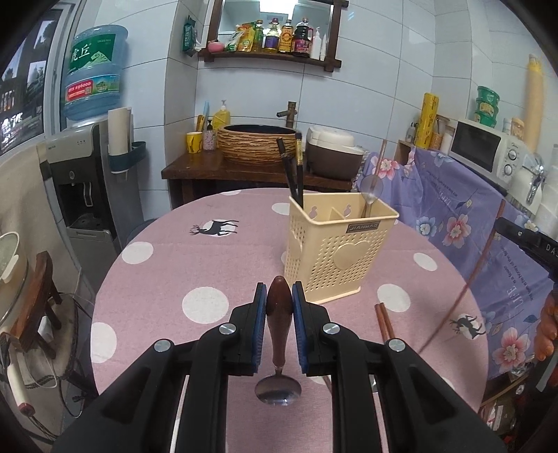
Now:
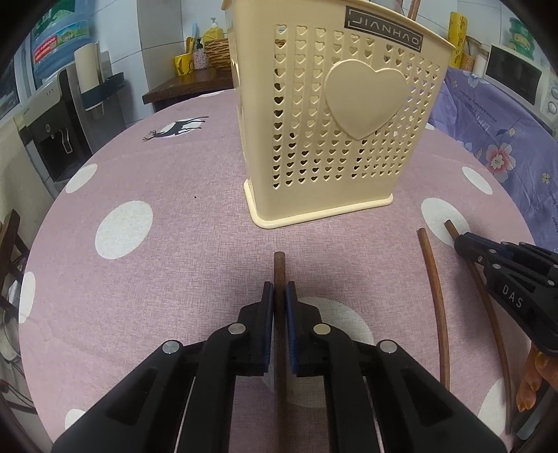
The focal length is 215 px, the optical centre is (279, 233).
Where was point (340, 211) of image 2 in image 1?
[332, 299]
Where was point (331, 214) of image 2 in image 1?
[328, 301]
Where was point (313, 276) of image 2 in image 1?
hidden
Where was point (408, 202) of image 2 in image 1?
[369, 289]
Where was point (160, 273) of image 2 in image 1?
hidden
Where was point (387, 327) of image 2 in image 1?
hidden
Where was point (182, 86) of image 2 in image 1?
[198, 170]
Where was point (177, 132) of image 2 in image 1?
[219, 233]
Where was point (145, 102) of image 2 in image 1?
[163, 177]
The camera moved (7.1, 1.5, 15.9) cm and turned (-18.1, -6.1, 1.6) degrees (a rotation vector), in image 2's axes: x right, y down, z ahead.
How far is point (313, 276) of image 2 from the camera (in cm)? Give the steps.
In image 1: hidden, so can't triangulate
Estimated depth ≈ 13.7 cm
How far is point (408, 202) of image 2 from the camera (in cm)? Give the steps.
In image 1: (369, 289)
Lens distortion: too large to triangulate
Estimated depth ≈ 18.4 cm
